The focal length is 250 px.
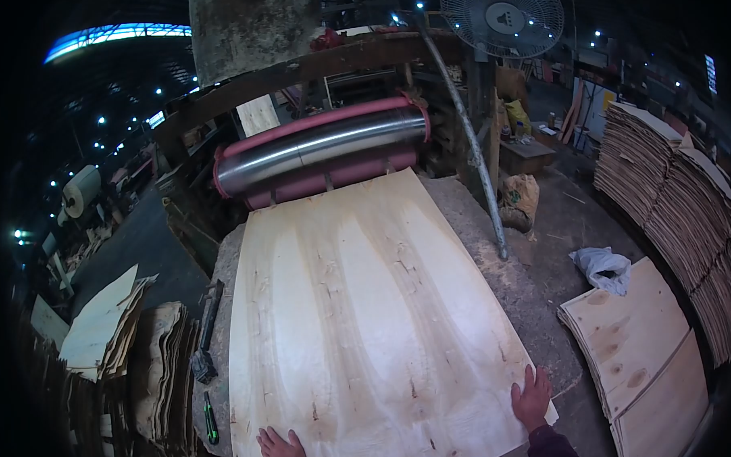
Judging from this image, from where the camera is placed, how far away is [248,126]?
162.26 inches

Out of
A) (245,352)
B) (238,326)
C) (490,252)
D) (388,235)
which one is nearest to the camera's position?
(245,352)

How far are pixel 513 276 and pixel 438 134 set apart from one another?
3.147ft

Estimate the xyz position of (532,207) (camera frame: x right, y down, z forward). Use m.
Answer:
(1.368, -0.189, 1.698)

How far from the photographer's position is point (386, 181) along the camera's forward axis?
47.53 inches

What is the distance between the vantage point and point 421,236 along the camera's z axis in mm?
903

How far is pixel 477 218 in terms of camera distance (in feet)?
3.11

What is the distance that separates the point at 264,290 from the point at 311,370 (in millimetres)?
379

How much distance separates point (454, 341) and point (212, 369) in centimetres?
77.8

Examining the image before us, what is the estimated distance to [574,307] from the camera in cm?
110.9

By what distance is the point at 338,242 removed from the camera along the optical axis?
38.01 inches

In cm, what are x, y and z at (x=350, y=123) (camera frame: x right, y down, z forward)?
(-7.7, -51.5, 114.3)

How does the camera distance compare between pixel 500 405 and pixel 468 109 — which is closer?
pixel 500 405

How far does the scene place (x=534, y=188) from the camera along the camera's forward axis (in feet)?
5.17

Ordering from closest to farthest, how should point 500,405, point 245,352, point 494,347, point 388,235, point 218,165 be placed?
point 500,405
point 494,347
point 245,352
point 388,235
point 218,165

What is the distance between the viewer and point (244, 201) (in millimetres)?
1458

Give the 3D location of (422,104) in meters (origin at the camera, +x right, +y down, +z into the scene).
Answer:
(0.286, -0.644, 1.143)

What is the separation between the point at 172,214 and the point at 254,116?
411.9 centimetres

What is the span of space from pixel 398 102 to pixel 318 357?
1.26 metres

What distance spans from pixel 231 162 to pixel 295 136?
360mm

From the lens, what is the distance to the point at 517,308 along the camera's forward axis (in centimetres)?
62.1

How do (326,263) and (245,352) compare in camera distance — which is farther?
(326,263)

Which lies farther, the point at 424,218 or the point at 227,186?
the point at 227,186
